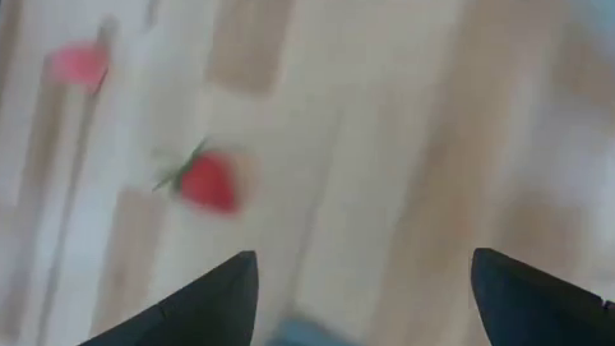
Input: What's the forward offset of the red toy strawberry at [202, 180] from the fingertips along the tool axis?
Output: The along-axis distance from the fingertips to the red toy strawberry at [202, 180] works out to 11.0 centimetres.
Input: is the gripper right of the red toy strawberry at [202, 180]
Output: Yes
